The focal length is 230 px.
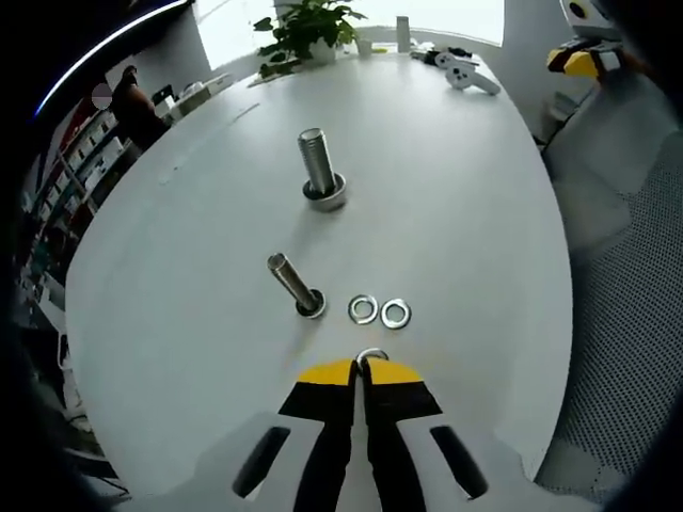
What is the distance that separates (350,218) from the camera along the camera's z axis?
0.18 meters

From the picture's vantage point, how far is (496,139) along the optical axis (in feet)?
0.78

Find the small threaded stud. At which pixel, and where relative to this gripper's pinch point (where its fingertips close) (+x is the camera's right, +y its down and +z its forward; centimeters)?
(291, 282), offset (-2.9, -4.0, -1.6)

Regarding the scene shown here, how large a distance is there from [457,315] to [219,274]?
18.9 cm

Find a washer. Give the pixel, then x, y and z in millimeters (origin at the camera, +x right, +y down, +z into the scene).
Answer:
(371, 352), at (10, 56, 128)

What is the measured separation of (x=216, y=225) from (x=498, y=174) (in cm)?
30.7

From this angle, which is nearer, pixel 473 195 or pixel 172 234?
pixel 473 195

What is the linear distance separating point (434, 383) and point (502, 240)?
4.83 inches

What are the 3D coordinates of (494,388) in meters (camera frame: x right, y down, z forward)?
(0.087, 0.080, 0.104)

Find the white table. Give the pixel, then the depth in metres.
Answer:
[448, 192], 0.188 metres

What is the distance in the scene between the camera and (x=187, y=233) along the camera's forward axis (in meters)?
0.20

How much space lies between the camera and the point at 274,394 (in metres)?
0.12

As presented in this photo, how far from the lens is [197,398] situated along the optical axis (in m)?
0.12

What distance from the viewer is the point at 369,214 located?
182 mm

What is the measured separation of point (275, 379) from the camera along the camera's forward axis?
12.5 cm

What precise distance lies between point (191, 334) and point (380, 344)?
15.2 cm

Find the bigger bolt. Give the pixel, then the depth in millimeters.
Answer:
[317, 165], 155 millimeters

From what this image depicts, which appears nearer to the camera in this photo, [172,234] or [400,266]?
[400,266]

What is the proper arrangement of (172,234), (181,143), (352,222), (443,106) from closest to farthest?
(352,222), (172,234), (443,106), (181,143)

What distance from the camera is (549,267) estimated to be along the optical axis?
13.8 centimetres

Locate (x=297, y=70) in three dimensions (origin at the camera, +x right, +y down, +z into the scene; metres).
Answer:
(-0.217, -0.707, 0.601)
